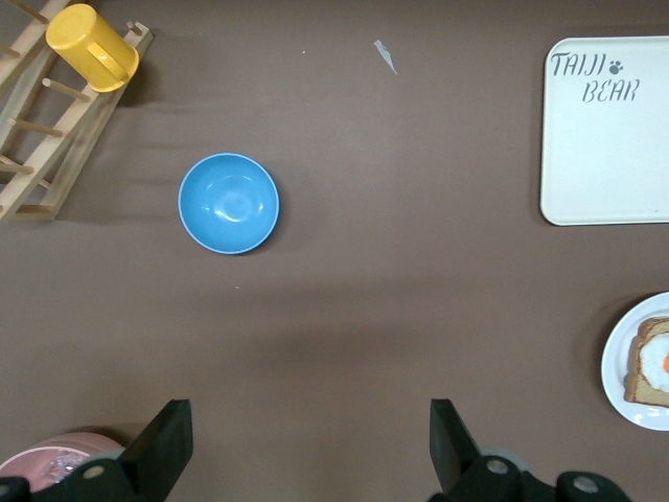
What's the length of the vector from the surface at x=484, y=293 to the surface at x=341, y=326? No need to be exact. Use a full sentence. The 3D distance between the surface at x=484, y=293 and the surface at x=341, y=326 comes to 225 millimetres.
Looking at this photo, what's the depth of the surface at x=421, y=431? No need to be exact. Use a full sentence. The z-distance from the camera to the surface at x=421, y=431 is 643 millimetres.
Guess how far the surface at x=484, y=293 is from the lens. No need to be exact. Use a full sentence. The range from the camera to the surface at x=484, y=293 is 617 millimetres.
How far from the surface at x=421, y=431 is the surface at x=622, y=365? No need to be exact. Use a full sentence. A string stretched from the surface at x=622, y=365 to the surface at x=421, y=431 would measure 329 millimetres.
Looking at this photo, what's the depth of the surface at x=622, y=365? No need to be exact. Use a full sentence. From where the picture was taken, the surface at x=622, y=365 is about 625 millimetres away.
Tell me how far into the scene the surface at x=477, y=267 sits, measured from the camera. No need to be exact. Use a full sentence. The camera is separated from the surface at x=477, y=267 by 611 millimetres.
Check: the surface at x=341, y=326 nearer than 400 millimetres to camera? nope
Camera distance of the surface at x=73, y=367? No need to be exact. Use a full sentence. The distance from the camera to the surface at x=73, y=367 is 616 millimetres.
